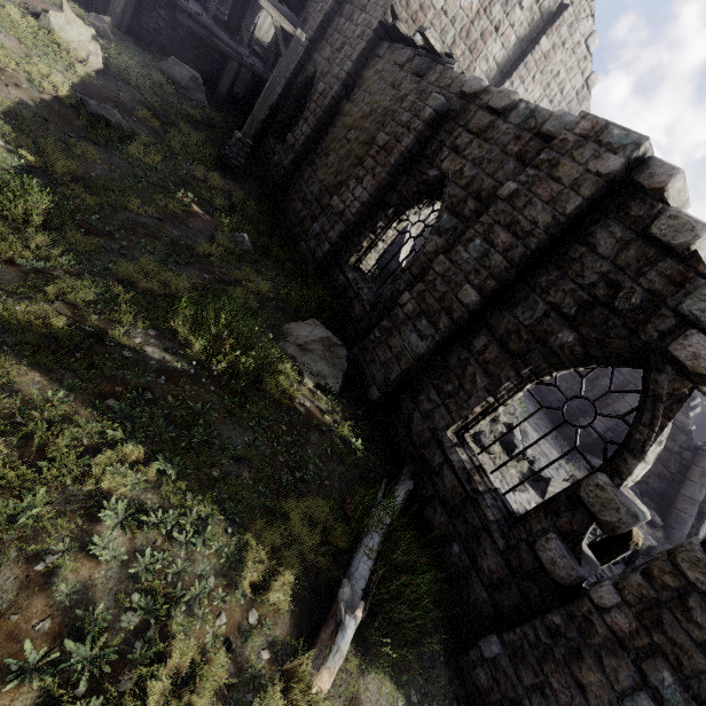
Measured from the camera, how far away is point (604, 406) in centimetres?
1675

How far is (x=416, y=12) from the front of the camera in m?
11.2

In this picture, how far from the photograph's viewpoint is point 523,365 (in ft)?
19.1

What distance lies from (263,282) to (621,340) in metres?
6.64

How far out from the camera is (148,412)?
14.0ft

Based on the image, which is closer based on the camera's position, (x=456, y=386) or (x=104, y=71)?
(x=456, y=386)

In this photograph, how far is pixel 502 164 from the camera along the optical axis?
6.98 m

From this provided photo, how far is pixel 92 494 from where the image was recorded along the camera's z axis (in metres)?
3.40

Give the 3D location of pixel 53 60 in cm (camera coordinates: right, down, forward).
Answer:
(-773, -755, 933)

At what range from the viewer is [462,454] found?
6.26 m

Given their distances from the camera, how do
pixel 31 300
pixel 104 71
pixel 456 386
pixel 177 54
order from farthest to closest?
1. pixel 177 54
2. pixel 104 71
3. pixel 456 386
4. pixel 31 300

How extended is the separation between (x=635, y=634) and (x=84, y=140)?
13475 mm

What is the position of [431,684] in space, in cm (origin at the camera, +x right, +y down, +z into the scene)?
(98, 415, 466)

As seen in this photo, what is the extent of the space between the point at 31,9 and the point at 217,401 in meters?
12.6

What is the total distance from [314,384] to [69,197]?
6.20 m

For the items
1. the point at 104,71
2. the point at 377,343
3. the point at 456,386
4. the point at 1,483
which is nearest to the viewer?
the point at 1,483

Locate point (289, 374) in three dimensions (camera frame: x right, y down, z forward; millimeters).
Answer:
(-1124, 371, 6467)

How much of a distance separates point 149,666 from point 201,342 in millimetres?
3605

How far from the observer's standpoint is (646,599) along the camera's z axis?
3960 millimetres

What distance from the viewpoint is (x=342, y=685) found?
3797mm

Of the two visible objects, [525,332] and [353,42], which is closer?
[525,332]

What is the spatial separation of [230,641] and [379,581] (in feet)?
6.43

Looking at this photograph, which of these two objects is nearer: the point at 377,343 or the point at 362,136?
the point at 377,343
